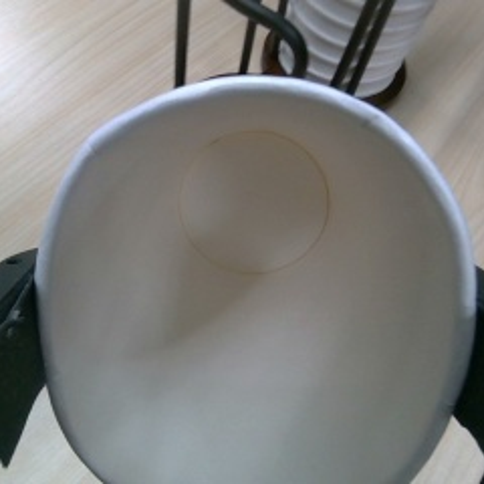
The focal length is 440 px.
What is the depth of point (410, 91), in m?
0.329
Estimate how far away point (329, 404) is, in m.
0.095
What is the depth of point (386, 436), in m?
0.084
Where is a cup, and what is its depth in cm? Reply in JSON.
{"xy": [259, 303], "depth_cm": 13.0}
